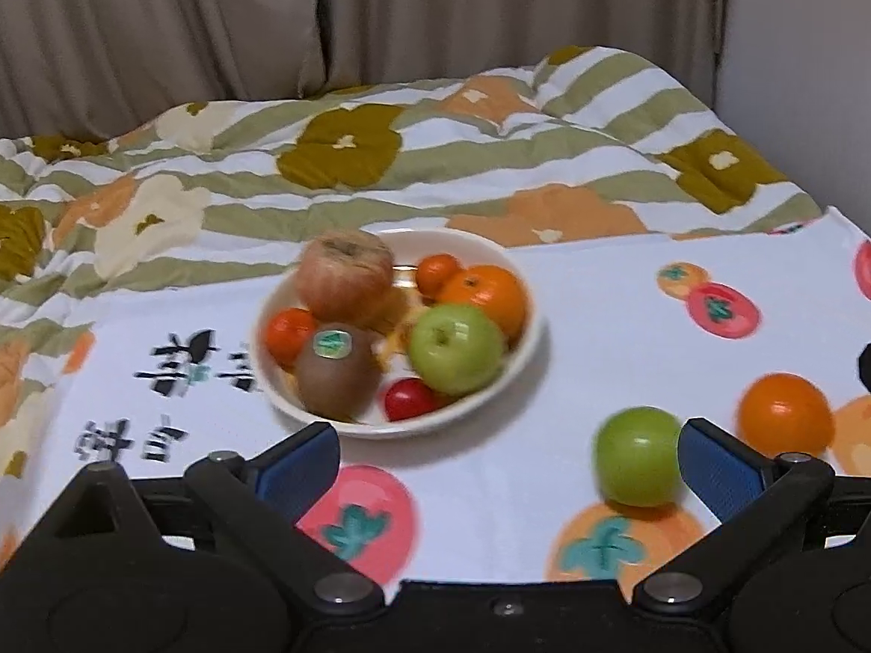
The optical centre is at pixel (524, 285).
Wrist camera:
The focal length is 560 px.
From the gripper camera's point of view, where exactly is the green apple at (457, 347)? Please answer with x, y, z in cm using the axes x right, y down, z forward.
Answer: [-2.6, 2.5, 29.4]
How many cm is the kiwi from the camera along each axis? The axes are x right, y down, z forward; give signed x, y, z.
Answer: [-9.9, 4.1, 31.3]
